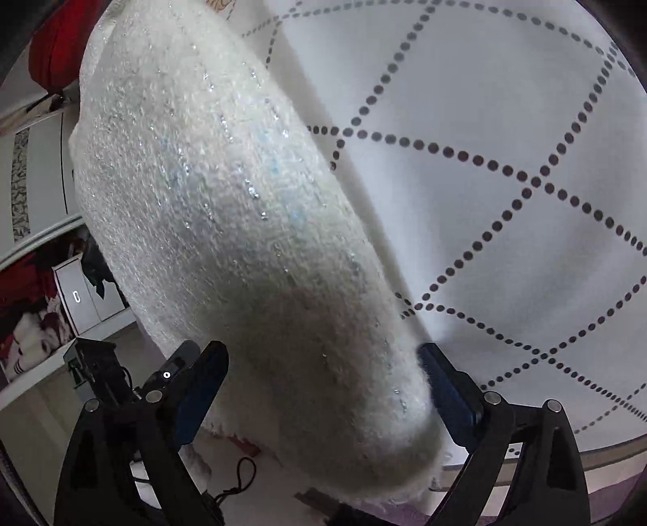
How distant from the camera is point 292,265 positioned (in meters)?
0.088

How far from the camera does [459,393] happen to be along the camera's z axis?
0.067 m

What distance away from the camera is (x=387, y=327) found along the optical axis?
8.7 centimetres

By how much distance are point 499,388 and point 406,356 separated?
0.045 metres

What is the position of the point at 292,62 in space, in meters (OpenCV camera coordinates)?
(-0.012, -0.081, 0.068)

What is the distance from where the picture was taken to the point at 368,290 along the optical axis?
8.5cm

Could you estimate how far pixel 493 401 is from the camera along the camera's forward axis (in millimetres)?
60

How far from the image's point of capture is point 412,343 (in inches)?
3.53

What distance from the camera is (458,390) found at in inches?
2.71

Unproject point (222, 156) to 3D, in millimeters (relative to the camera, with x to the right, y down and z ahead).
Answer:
(-37, -43, 79)

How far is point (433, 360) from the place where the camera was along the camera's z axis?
83 mm

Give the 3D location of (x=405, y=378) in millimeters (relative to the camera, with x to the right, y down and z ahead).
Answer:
(33, 41, 88)

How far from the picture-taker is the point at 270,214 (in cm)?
8.4
